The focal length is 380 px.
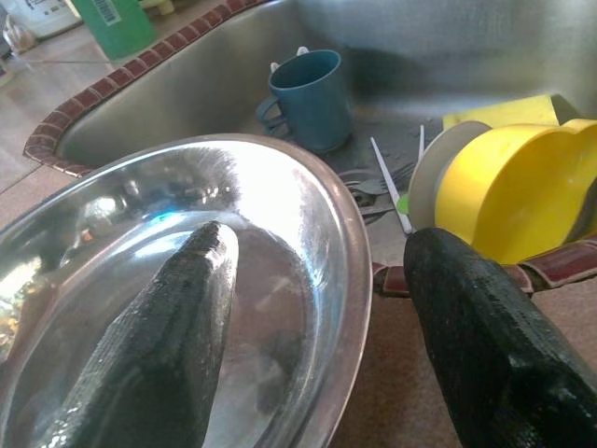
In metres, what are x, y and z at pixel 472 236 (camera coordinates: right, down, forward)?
(0.106, 0.011, 0.225)

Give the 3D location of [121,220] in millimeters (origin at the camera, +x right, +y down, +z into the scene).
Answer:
(-81, 1, 173)

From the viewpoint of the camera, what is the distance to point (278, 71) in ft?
1.384

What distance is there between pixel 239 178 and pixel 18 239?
0.315 ft

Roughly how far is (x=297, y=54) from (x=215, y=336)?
16.04 inches

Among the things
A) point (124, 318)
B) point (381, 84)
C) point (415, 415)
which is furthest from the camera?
point (381, 84)

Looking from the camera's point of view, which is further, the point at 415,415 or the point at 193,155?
the point at 193,155

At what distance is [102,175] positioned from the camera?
0.538ft

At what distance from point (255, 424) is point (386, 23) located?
1.310 ft

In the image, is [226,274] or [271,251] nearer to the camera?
[226,274]

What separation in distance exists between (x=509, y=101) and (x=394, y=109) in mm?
123

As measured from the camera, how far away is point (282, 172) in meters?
0.139

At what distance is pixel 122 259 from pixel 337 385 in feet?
0.441

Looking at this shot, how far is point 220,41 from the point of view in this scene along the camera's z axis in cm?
44.0

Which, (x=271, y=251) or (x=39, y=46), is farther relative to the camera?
(x=39, y=46)

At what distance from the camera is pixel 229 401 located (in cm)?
11.2

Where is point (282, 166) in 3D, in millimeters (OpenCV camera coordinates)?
(-5, -19, 139)

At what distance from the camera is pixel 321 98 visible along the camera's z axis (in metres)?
0.391

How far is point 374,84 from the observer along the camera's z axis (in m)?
0.448

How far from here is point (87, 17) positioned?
38.2 cm

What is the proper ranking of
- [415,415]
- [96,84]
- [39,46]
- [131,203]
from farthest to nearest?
[39,46] > [96,84] > [131,203] > [415,415]

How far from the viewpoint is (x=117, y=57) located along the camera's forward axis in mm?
408

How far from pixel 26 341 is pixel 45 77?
417 mm
